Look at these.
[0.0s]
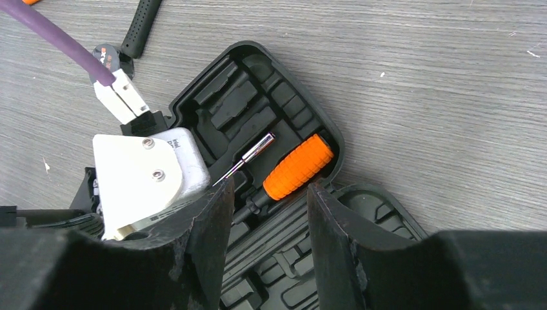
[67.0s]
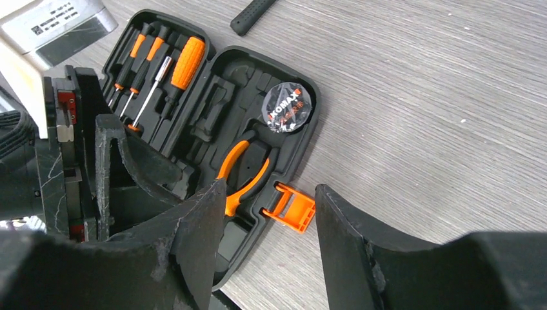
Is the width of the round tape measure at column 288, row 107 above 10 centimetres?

No

